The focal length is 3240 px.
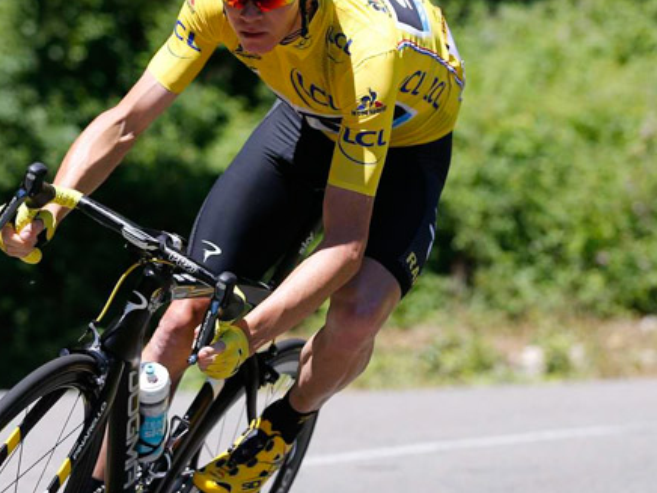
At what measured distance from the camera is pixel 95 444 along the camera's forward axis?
8.84 meters

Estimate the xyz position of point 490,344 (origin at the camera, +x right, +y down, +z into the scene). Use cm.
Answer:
(137, 83, 2747)

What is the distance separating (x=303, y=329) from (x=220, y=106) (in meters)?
8.61

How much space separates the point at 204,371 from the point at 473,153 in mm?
24615

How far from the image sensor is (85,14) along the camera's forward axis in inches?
1572

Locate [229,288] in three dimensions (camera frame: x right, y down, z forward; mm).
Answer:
(-252, 108, 8262)

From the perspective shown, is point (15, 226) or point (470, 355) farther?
point (470, 355)

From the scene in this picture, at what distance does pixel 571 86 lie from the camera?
117 ft

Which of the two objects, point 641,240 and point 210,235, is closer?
point 210,235

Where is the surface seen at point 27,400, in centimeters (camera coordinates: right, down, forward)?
(-76, 39, 817)

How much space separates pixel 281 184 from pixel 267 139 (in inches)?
7.8

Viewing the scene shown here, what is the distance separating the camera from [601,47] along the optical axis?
40.9 meters

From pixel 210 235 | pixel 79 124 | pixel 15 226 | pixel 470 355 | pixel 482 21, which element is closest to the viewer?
pixel 15 226

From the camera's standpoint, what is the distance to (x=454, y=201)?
32556 millimetres

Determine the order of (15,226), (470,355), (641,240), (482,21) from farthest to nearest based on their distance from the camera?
1. (482,21)
2. (641,240)
3. (470,355)
4. (15,226)

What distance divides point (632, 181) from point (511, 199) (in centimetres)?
161

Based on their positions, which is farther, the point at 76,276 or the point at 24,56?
the point at 24,56

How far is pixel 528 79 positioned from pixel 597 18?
7.18m

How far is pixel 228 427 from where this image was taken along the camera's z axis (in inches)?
404

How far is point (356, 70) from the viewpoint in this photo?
28.9ft

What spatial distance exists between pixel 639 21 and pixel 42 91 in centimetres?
833

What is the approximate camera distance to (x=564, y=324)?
28594 mm

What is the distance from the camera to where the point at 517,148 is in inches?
1279
